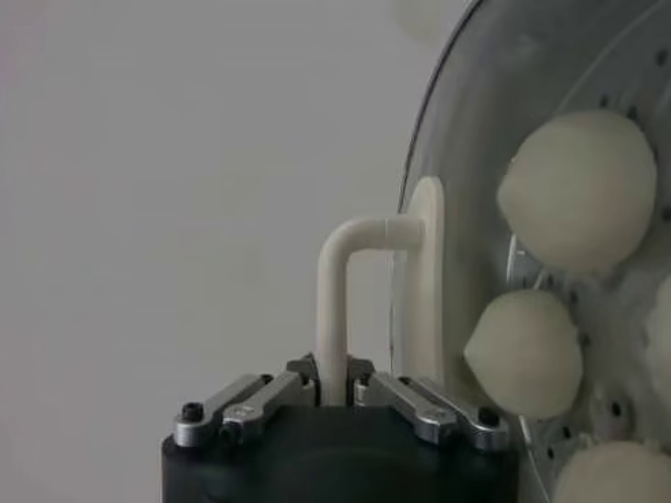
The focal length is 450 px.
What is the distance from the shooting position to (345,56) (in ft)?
1.73

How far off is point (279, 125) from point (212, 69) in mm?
100

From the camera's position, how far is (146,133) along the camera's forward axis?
19.41 inches

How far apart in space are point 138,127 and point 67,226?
133 mm

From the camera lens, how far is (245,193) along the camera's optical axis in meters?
0.51

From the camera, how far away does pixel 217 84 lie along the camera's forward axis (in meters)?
0.51

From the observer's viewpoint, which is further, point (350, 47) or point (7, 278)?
point (350, 47)

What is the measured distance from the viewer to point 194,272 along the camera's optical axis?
49.3cm

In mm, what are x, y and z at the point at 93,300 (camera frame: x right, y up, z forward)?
(-263, -53, 473)

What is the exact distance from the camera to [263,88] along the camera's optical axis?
514mm

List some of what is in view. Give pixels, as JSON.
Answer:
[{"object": "baozi", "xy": [576, 185]}]

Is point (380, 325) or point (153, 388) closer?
point (153, 388)

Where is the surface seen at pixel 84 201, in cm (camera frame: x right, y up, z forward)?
(-27.5, 5.5, 47.6)

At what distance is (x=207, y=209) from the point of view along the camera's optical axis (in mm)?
500

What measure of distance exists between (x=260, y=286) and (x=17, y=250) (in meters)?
0.26

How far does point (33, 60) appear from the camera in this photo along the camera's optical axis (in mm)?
479

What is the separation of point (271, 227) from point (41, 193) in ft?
0.83
